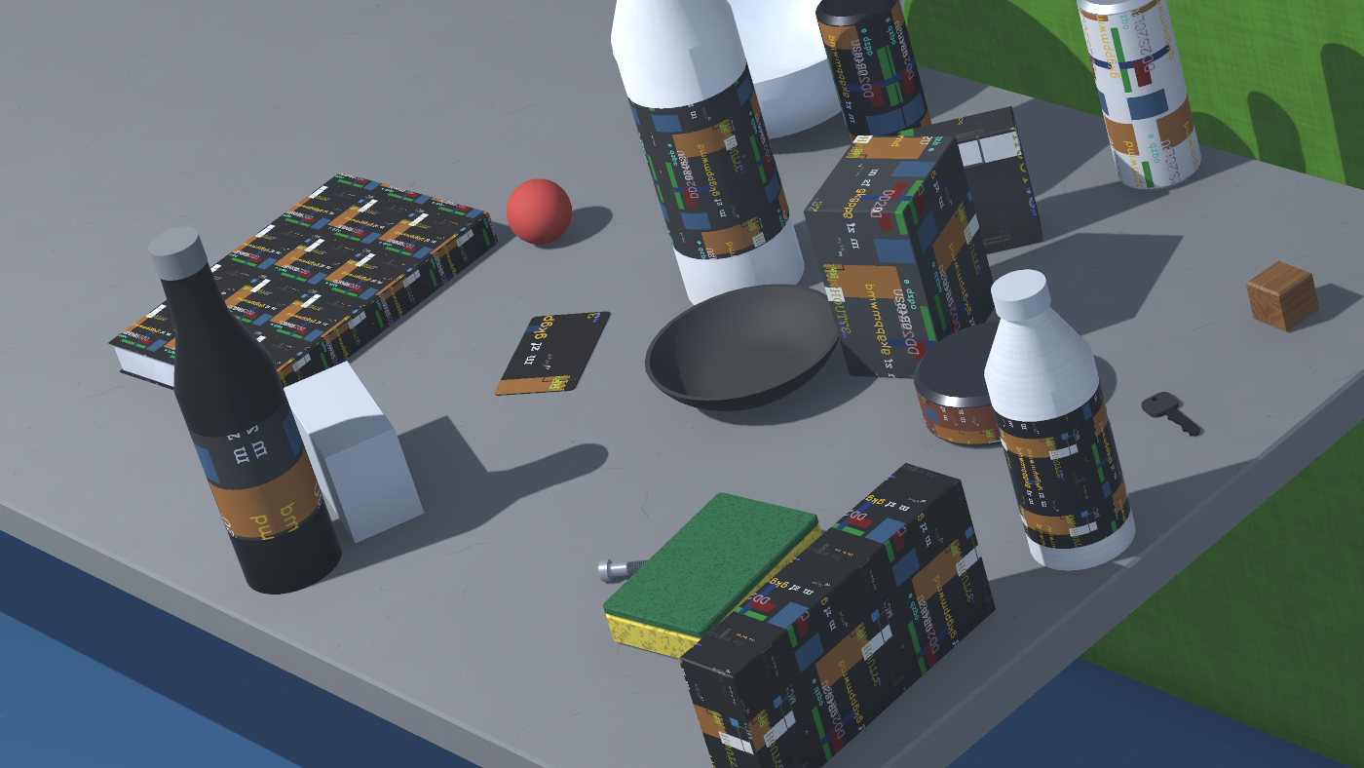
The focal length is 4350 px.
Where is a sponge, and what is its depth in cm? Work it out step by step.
Location: (706, 572)
Opposite edges: (620, 642), (779, 505)
Span in the image = √((779 − 620)² + (642 − 505)²) = 210 px
Real span ≈ 12.1 cm
Distance from the camera = focal length × real span ÷ span in the image = 4350 × 12.1 ÷ 210 = 250.6 cm
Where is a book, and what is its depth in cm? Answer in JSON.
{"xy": [326, 277], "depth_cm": 282.3}
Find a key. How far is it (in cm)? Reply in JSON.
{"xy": [1169, 408], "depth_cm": 248.7}
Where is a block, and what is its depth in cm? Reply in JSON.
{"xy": [354, 452], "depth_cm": 256.5}
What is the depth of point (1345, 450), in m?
2.948
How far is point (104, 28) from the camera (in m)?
3.277
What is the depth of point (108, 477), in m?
2.731
